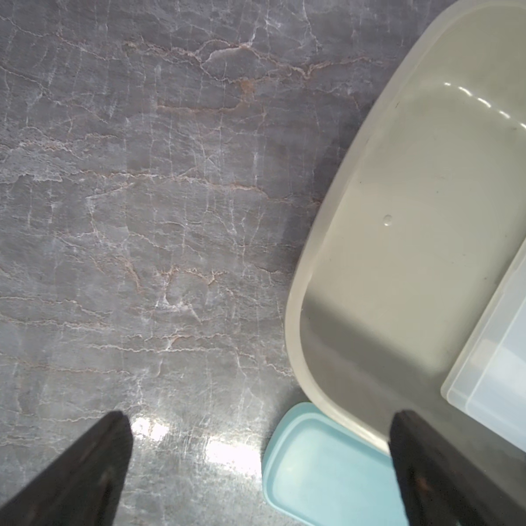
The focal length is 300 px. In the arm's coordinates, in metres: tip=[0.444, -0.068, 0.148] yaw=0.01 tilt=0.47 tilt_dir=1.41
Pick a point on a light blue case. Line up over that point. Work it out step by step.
Light blue case: at (329, 479)
Spot straight below the gripper: (240, 327)
Gap right in the image ≈ 0.066 m
Gap up in the image ≈ -0.106 m
Image right, in the arm's axes = (cos(yaw), sin(yaw)) = (cos(0.01), sin(0.01)) = (1.000, 0.010)
Image up, in the arm's axes = (-sin(yaw), cos(yaw)) = (-0.010, 1.000)
Move = gap right × image right + gap up × image up = 0.066 × (1.000, 0.010) + (-0.106) × (-0.010, 1.000) = (0.067, -0.105) m
Goal = tip + move = (0.444, -0.068) + (0.067, -0.105) = (0.511, -0.173) m
Distance to move = √(0.067² + (-0.105)²) = 0.125 m
Already lined up (within 0.02 m)? 0.125 ≥ 0.02, so no
